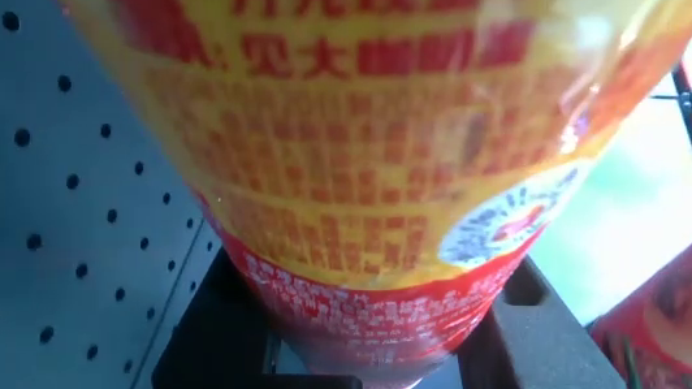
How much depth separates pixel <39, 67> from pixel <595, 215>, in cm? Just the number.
14.6
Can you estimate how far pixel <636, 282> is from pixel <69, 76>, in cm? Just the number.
30.2
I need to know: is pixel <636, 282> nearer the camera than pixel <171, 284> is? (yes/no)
No
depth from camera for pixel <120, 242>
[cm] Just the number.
17.4
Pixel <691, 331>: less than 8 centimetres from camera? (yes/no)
No
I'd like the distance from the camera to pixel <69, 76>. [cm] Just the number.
14.5
